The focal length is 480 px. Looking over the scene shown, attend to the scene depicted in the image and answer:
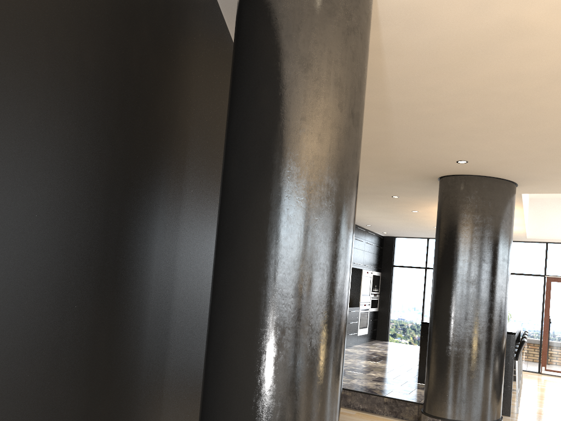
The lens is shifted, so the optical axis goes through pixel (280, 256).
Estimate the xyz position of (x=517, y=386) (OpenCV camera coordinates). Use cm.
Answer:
(314, 172, 640)

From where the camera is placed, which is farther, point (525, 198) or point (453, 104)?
point (525, 198)

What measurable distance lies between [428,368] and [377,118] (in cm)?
282

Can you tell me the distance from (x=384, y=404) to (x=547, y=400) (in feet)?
10.8

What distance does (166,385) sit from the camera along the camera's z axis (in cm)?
191

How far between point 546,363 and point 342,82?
10.1 m

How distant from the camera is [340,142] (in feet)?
5.77

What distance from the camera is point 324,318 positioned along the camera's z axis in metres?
1.73

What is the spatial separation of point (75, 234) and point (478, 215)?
15.2 ft

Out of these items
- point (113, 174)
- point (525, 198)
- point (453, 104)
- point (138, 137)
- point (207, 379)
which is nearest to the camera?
point (113, 174)

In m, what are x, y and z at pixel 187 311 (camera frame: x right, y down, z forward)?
(-0.41, 0.24, 2.12)

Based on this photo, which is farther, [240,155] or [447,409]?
[447,409]

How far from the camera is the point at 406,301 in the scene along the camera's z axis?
37.5 feet

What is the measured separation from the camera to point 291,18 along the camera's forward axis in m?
1.72

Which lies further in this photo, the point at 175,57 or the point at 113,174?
the point at 175,57

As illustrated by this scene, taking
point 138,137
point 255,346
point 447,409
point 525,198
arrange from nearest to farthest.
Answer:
point 138,137
point 255,346
point 447,409
point 525,198

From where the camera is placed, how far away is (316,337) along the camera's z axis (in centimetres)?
171

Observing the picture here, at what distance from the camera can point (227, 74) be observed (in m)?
2.51

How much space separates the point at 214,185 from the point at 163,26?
36.7 inches

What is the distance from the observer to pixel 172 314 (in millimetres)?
1924

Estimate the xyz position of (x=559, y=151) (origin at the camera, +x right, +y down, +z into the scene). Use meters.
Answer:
(2.30, -0.87, 3.98)

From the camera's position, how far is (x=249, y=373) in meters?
1.68

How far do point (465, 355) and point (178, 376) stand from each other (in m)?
3.71
